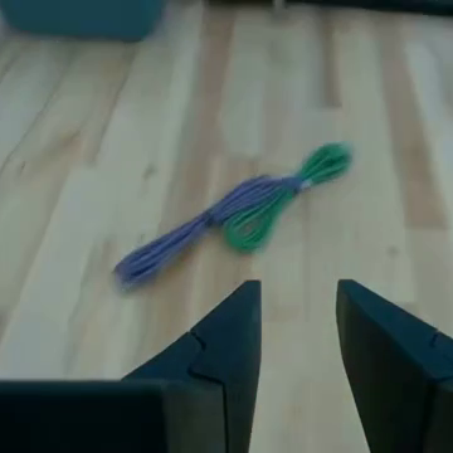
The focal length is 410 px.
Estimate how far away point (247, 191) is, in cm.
37.6
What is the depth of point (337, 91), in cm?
47.9
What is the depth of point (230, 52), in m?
0.510
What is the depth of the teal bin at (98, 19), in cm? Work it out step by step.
Physical size ~ 18.2 cm
Opposite edges: (6, 20), (159, 20)
Size in pixels = 159 - 6 = 153 px
Depth = focal length * physical size / size in pixels = 410 * 18.2 / 153 = 48.8 cm
